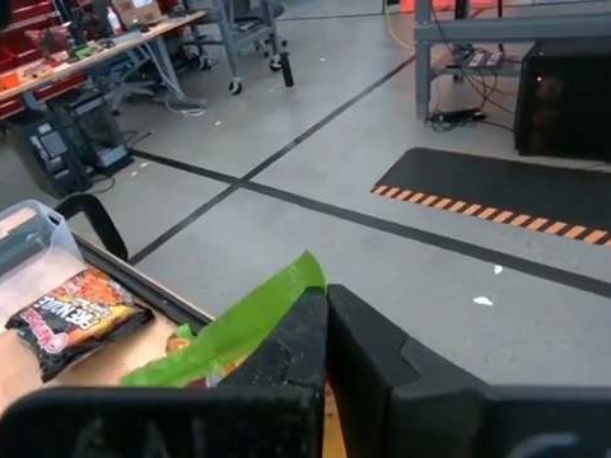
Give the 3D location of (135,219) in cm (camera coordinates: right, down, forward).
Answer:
(-97.0, -5.4, 228.8)

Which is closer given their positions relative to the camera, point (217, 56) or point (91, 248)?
point (91, 248)

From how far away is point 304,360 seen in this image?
0.065 metres

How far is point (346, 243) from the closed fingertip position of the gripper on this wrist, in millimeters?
1708

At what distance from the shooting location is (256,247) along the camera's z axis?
190.0 centimetres

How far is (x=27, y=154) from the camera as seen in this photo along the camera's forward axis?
2.524m

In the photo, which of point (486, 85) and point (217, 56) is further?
point (217, 56)

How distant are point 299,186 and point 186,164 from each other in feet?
3.041

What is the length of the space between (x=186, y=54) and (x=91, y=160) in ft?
6.946

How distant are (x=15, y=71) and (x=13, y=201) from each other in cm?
87.9

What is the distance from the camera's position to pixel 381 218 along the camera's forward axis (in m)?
1.909

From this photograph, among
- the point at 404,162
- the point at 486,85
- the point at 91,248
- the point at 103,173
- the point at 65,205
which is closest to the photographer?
the point at 91,248

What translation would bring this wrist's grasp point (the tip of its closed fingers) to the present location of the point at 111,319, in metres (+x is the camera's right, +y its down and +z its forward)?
(-0.212, 0.078, 0.318)

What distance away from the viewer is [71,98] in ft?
8.873

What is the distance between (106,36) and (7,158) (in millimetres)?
1392

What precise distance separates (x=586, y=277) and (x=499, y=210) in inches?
17.60

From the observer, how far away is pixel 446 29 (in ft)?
7.383

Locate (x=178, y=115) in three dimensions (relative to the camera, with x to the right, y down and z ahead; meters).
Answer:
(-1.113, -0.996, 3.546)

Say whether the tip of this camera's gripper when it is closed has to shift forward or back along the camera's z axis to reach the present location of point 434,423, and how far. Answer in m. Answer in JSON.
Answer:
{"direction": "back", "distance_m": 0.064}

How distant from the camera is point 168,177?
2.619 m

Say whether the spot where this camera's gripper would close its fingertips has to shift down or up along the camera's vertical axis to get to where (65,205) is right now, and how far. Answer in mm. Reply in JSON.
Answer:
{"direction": "up", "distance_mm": 57}

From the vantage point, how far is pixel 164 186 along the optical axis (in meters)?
2.535

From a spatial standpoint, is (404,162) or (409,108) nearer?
(404,162)

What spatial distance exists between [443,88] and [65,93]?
260.7 centimetres

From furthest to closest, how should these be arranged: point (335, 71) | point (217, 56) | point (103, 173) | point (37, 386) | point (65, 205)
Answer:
point (217, 56)
point (335, 71)
point (103, 173)
point (65, 205)
point (37, 386)

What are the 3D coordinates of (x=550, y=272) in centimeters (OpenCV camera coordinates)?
(85.7, 15.5, 149.2)

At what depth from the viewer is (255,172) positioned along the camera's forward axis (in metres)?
2.471
